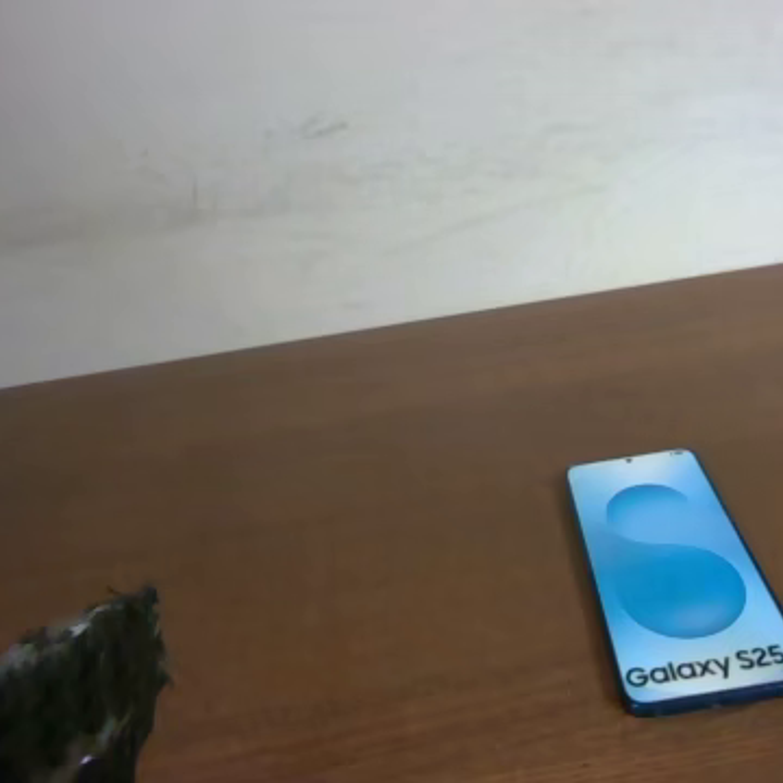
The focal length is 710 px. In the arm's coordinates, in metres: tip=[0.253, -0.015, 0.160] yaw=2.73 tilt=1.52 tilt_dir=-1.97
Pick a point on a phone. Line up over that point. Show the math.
Phone: pixel (705, 649)
Going straight down, the gripper lands: below the picture
Gap right in the picture: about 0.064 m
Gap up in the picture: about 0.136 m
Picture right, in the arm's axes = (cos(yaw), sin(yaw)) = (cos(2.73), sin(2.73)) = (-0.916, 0.400)
Picture up, in the arm's axes = (-sin(yaw), cos(yaw)) = (-0.400, -0.916)
Move = gap right * picture right + gap up * picture up = 0.064 * (-0.916, 0.400) + 0.136 * (-0.400, -0.916) = (-0.113, -0.099) m
New position = tip + move = (0.253, -0.015) + (-0.113, -0.099) = (0.140, -0.114) m
Distance to move = sqrt((-0.113)^2 + (-0.099)^2) = 0.150 m
Already lined up (within 0.02 m)? 0.150 >= 0.02, so no
